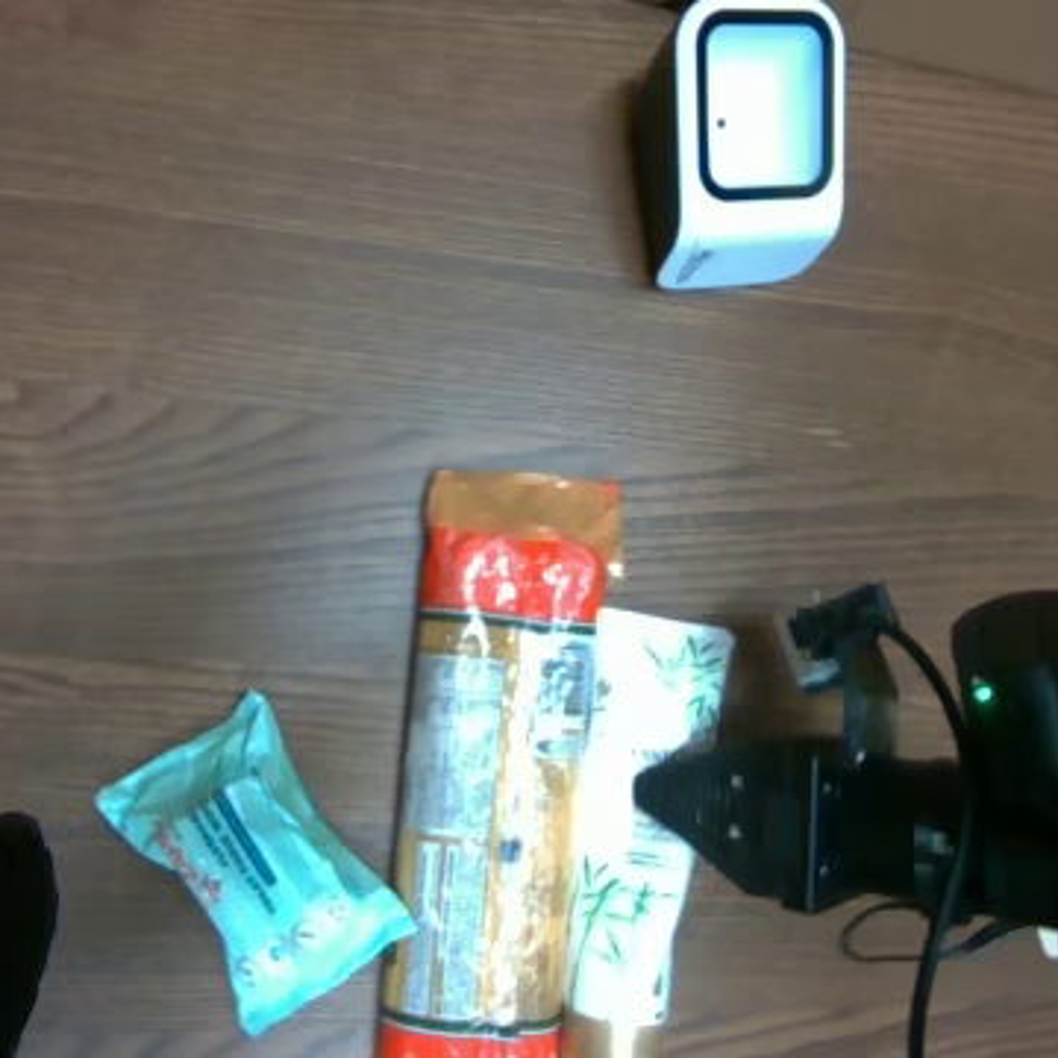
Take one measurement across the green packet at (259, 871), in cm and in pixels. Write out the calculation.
Real size ≈ 12.7 cm
Edges: (177, 747), (337, 987)
Size in the image = √((337 - 177)² + (987 - 747)²) = 288 px
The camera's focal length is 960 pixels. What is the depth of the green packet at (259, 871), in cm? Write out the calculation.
Distance from the camera = focal length × real size / size in the image = 960 × 12.7 / 288 = 42.3 cm
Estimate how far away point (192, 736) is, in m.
0.439
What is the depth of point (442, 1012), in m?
0.421
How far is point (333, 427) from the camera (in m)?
0.470
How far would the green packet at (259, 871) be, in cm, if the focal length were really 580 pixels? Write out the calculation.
Distance from the camera = focal length × real size / size in the image = 580 × 12.7 / 288 = 25.6 cm
